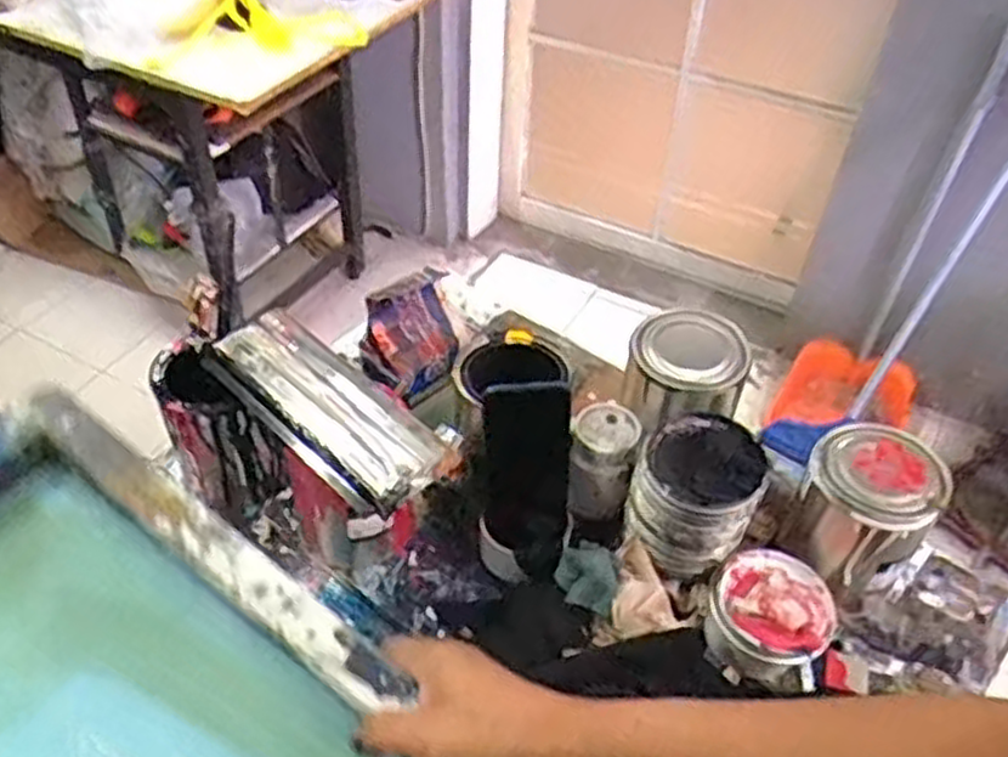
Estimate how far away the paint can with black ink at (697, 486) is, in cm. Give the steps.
Endpoints: (689, 413), (689, 581)
Actual size ≈ 14.7 cm
Apparent size = 581 - 413 = 168 px
Focal length ≈ 890 px
Depth = focal length · actual size / apparent size = 890 · 14.7 / 168 = 77.9 cm
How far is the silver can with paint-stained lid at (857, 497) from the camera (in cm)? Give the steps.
Endpoints: (919, 438), (806, 562)
Actual size ≈ 14.7 cm
Apparent size = √((919 - 806)² + (562 - 438)²) = 168 px
Depth = focal length · actual size / apparent size = 890 · 14.7 / 168 = 77.9 cm
